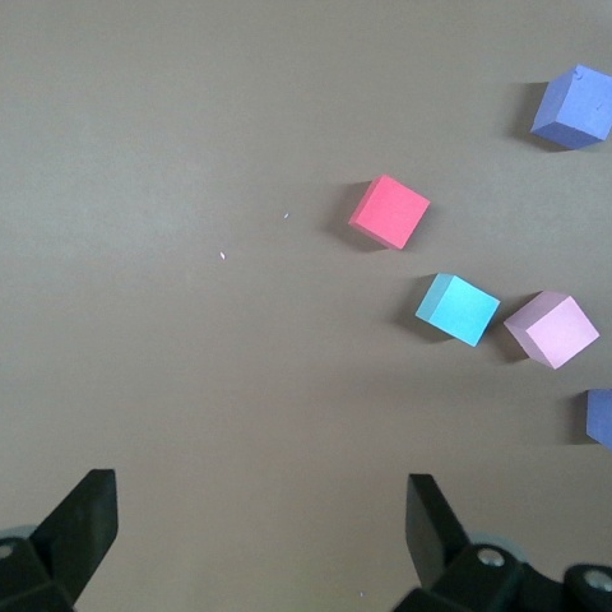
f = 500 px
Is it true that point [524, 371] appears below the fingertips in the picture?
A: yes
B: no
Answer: B
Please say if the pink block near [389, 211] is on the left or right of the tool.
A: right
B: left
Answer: A
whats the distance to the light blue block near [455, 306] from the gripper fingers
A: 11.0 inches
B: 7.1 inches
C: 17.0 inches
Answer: C
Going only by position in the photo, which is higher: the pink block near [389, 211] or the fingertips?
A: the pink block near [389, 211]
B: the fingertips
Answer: A
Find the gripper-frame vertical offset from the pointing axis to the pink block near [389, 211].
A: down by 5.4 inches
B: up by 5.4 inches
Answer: B
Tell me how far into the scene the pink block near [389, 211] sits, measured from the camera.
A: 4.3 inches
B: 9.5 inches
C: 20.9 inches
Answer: C
